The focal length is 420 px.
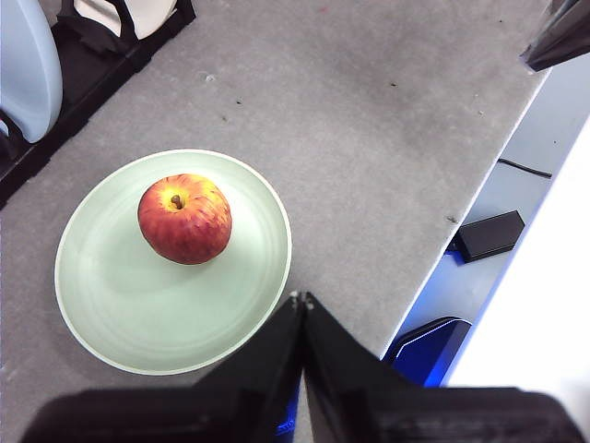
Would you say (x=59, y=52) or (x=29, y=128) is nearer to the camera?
(x=29, y=128)

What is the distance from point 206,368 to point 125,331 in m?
0.076

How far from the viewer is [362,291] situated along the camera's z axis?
1.193 feet

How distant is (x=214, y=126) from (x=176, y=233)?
16.7cm

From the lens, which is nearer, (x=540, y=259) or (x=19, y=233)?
(x=540, y=259)

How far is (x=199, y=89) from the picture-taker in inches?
17.94

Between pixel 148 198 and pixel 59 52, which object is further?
pixel 59 52

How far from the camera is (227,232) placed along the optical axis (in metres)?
0.340

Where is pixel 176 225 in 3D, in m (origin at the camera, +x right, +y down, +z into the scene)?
(-0.091, 0.003, 0.306)

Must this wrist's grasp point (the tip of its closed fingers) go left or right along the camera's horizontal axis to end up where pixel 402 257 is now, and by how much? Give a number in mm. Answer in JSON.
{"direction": "right", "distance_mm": 90}

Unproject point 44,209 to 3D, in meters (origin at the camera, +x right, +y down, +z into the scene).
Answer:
(-0.248, -0.012, 0.407)

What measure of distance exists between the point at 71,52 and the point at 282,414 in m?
0.509

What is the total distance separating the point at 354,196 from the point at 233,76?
19.4 cm

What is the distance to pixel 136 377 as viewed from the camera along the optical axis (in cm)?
34.4

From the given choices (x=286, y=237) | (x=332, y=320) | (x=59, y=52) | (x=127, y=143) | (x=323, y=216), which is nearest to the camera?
(x=332, y=320)

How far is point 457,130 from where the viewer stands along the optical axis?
1.389 feet

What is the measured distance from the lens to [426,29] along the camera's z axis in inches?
18.74

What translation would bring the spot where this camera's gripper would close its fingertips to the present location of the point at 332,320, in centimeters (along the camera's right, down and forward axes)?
(0.8, -0.2, -2.5)

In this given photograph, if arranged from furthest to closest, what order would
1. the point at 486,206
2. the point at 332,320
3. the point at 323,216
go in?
1. the point at 486,206
2. the point at 323,216
3. the point at 332,320

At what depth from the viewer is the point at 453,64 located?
0.456 m

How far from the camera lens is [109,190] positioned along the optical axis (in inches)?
15.28

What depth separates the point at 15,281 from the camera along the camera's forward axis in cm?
37.9

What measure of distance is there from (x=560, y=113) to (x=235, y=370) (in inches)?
58.17

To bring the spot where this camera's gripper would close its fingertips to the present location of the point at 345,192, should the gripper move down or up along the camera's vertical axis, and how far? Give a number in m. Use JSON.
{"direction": "up", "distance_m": 0.055}

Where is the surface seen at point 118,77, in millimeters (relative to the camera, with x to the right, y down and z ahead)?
(-197, -156, 452)

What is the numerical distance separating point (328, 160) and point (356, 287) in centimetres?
13.0

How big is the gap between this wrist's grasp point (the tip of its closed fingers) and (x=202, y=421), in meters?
0.082
